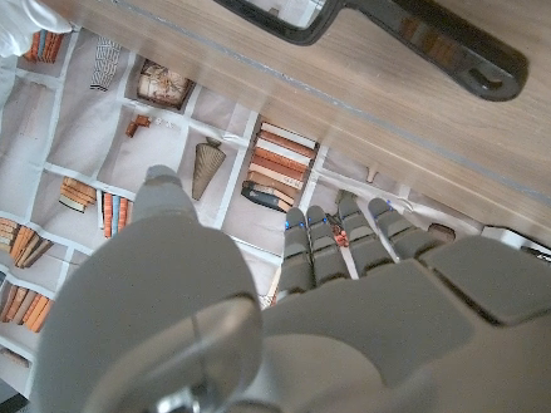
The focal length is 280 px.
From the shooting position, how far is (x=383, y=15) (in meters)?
0.150

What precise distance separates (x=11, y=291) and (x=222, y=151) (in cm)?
67.8

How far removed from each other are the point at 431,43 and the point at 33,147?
95.9 cm

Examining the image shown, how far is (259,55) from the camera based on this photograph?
0.322 metres

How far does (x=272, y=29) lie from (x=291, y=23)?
0.017 meters

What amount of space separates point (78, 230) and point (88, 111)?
0.275 meters

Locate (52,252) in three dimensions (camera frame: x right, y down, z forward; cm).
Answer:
(-56.4, 10.9, 75.4)

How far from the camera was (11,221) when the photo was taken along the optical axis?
805 millimetres

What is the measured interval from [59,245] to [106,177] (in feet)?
0.675

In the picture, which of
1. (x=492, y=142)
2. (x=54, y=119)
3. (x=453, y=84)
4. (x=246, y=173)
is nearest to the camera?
(x=453, y=84)

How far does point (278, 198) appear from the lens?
2.000 feet

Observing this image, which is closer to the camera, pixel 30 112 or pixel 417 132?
pixel 417 132

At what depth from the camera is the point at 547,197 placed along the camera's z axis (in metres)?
0.274

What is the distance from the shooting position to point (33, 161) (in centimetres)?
78.3

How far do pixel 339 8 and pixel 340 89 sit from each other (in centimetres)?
13.1

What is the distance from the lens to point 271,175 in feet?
2.020

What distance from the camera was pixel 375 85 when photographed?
0.247m

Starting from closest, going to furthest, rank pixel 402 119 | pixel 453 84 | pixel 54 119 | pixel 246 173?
pixel 453 84 < pixel 402 119 < pixel 246 173 < pixel 54 119

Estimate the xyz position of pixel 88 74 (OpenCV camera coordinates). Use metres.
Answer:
(-0.464, -0.302, 0.740)

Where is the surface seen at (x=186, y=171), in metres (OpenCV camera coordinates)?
(-0.204, -0.075, 0.669)

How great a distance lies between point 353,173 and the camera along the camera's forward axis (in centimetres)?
57.5

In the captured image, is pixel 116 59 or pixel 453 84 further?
pixel 116 59
